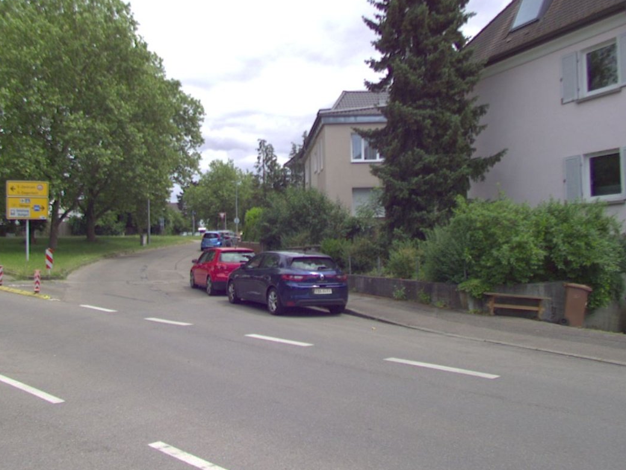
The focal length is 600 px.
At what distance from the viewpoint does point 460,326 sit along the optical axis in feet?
40.0

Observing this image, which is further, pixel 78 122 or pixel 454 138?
pixel 78 122

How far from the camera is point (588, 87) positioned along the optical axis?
57.7 ft

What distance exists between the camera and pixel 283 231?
23528 mm

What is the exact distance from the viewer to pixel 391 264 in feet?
60.7

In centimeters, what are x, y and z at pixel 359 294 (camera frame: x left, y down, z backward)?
(-125, 162, -1692)

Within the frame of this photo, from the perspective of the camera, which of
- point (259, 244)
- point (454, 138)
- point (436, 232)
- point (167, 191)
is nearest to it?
point (436, 232)

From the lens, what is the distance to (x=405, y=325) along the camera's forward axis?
12.6 m

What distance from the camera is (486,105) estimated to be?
19.4 m

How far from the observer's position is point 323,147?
31933 mm

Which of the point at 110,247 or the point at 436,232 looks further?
the point at 110,247

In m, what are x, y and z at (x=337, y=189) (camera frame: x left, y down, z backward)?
(-1.20, -2.26, -31.32)

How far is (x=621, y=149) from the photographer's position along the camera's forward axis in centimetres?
1632

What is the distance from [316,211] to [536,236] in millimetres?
11217

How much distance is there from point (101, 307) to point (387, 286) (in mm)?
7485

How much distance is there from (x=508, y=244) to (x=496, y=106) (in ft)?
25.4

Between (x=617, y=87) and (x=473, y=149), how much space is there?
425cm

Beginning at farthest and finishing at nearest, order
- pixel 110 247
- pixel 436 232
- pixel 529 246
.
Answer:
pixel 110 247 > pixel 436 232 > pixel 529 246

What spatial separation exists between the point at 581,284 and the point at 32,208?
25.2 m

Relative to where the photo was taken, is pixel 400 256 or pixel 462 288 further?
pixel 400 256

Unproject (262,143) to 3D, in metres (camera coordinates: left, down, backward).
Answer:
(4.10, -7.06, -47.88)

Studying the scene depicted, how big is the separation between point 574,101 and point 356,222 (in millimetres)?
10010

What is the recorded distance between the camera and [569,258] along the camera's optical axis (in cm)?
1367
